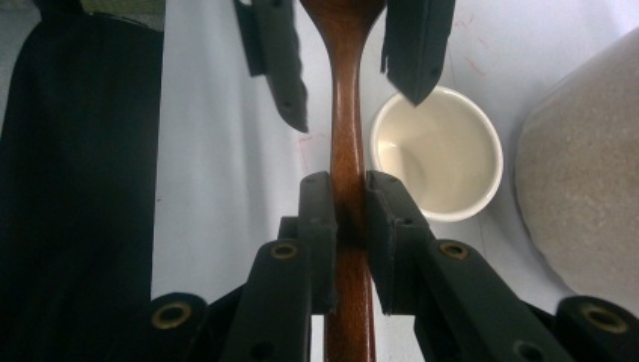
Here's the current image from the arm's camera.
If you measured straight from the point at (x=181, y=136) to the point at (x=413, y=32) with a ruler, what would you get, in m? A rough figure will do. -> 0.15
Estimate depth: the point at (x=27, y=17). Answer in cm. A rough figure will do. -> 28
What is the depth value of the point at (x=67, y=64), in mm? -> 271
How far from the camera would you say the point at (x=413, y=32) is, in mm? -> 99
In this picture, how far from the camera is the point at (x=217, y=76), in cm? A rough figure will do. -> 21
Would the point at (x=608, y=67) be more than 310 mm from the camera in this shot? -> no
